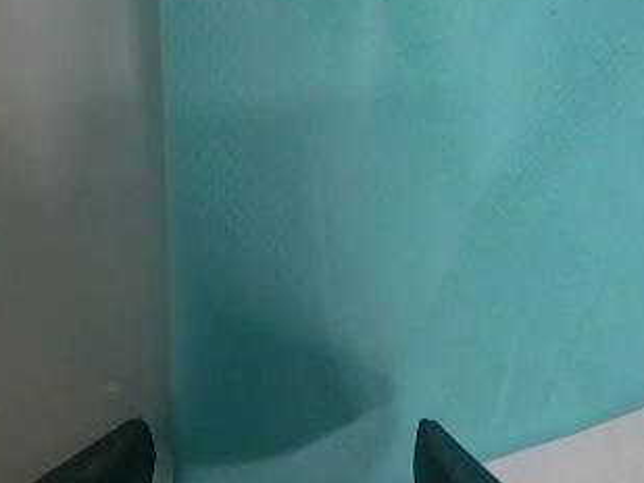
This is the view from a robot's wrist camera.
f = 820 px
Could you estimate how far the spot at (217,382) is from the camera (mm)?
142 mm
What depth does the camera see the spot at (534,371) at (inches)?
7.3 in
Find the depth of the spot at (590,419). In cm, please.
20.5 cm
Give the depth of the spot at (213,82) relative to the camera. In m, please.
0.125 m
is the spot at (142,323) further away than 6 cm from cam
yes
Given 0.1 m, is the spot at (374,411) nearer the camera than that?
no
